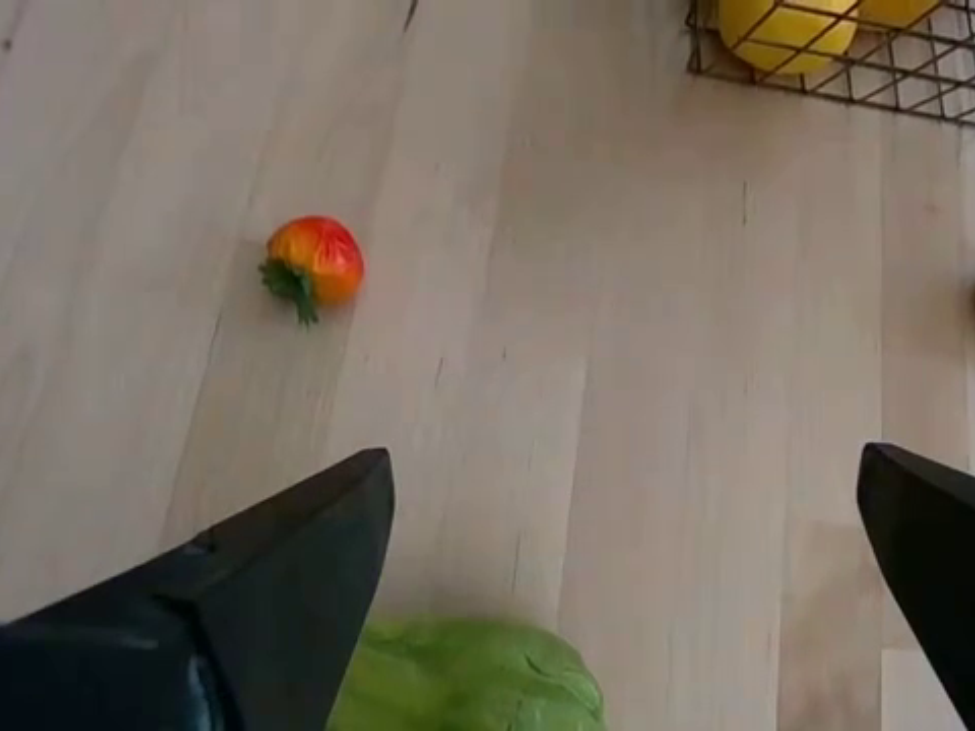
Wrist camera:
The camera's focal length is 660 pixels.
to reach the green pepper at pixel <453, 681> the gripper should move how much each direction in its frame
It needs 43 mm to the left, 98 mm down and 53 mm forward.

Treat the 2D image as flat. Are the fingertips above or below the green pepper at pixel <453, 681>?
In the 2D image, the fingertips are above the green pepper at pixel <453, 681>.

